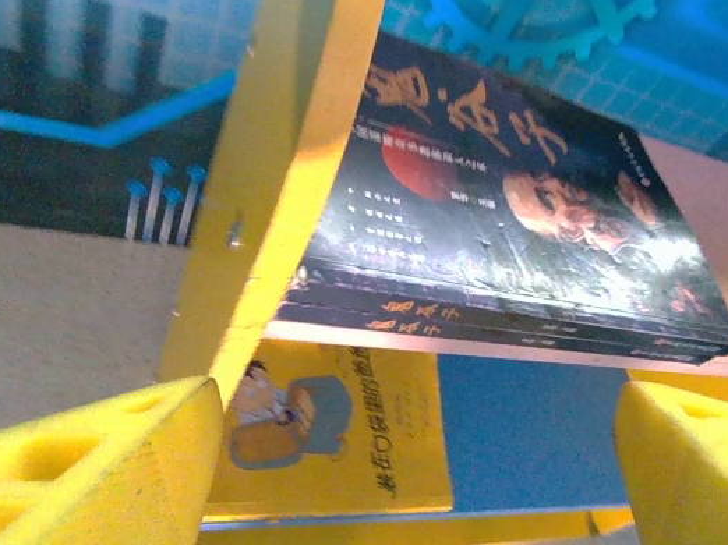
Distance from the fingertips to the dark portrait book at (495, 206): 14 cm.
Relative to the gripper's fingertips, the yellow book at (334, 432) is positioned 6 cm left, 27 cm down and 23 cm forward.
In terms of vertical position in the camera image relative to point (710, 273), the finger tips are further down.
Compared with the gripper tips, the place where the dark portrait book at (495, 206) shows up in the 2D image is higher.
